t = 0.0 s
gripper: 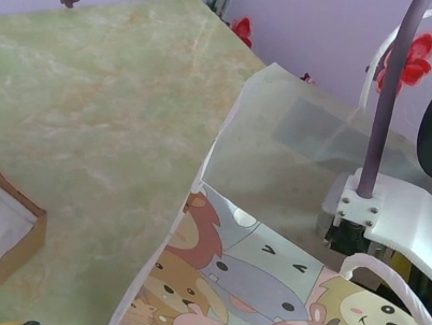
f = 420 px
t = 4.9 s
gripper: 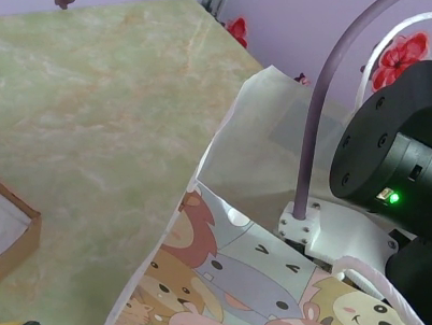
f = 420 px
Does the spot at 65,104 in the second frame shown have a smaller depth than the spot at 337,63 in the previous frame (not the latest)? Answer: Yes
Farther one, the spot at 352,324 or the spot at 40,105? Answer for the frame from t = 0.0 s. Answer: spot at 40,105
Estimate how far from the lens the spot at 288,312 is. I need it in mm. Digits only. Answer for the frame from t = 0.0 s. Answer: 199
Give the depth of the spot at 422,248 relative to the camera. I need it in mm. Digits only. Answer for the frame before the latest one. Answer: 194
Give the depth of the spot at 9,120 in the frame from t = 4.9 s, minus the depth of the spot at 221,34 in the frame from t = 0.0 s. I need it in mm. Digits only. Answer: -280
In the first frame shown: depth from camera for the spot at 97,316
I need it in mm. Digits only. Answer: 385
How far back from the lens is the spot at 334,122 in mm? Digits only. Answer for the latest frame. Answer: 265
